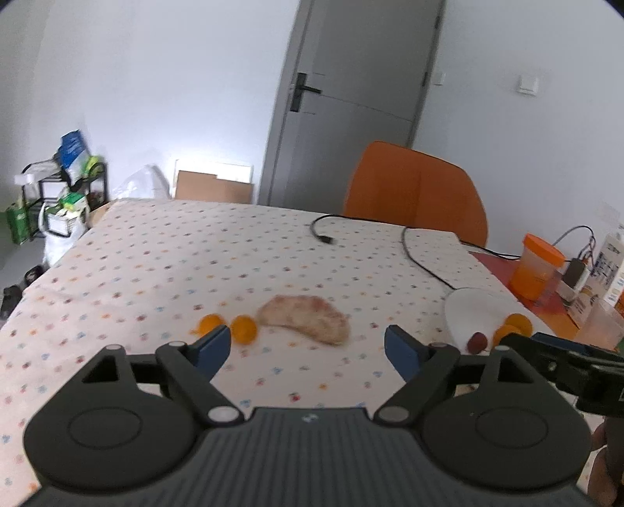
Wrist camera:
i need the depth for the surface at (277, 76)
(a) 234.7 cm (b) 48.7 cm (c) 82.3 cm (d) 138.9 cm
d
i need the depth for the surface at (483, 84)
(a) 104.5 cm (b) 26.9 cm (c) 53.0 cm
a
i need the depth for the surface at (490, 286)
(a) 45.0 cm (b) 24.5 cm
a
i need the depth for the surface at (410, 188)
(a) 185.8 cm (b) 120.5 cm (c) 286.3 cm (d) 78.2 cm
d
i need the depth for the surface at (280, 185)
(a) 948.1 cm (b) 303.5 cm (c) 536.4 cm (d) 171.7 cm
d
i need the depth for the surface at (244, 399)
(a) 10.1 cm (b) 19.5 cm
b
